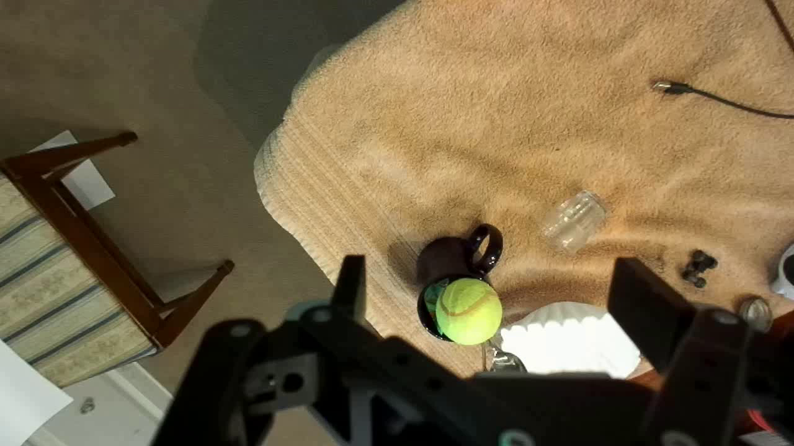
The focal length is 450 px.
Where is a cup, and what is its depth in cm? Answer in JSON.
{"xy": [448, 264], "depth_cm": 46.7}
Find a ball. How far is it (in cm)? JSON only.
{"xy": [469, 305], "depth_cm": 41.3}
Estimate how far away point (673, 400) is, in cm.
7.8
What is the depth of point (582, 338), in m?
0.488
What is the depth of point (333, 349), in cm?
10.2
